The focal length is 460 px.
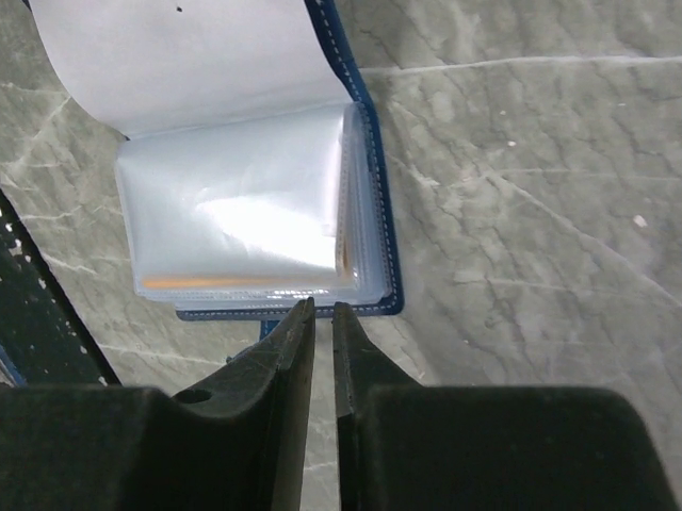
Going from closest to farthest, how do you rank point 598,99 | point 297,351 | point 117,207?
point 297,351
point 598,99
point 117,207

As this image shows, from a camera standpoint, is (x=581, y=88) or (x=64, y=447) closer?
(x=64, y=447)

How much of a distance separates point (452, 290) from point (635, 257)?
0.202 ft

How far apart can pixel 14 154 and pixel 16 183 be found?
0.014 meters

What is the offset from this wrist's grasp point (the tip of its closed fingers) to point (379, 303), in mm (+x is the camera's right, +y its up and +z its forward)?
(21, -1, 33)

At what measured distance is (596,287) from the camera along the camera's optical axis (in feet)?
0.527

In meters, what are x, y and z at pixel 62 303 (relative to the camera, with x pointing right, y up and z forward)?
(-0.146, -0.025, 0.240)

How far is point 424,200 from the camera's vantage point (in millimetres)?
166

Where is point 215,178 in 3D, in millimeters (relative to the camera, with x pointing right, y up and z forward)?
(-44, 27, 162)

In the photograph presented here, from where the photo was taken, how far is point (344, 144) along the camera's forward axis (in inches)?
5.87

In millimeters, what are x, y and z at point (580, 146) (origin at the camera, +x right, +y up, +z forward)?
(76, 35, 146)

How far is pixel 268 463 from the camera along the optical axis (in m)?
0.061

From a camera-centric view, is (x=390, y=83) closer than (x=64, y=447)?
No

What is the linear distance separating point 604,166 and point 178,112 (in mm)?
144

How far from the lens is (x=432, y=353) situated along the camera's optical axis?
188 millimetres

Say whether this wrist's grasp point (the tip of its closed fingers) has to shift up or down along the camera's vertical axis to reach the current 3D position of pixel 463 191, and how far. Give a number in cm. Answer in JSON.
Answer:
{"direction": "up", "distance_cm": 4.0}

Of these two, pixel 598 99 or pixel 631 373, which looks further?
pixel 631 373

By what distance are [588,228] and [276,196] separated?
4.13 inches

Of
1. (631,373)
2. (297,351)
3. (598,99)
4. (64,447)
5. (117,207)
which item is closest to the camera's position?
(64,447)

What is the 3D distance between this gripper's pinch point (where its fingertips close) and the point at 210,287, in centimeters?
4.9

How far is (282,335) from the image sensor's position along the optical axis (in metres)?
0.109

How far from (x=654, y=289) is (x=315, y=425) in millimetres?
152

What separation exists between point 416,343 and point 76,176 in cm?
16.7

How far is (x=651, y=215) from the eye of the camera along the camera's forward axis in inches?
5.81

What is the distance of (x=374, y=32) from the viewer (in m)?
0.151

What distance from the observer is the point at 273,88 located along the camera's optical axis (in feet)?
0.488

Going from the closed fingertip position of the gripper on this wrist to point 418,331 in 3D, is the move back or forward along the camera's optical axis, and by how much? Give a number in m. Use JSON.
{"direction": "forward", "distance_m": 0.037}
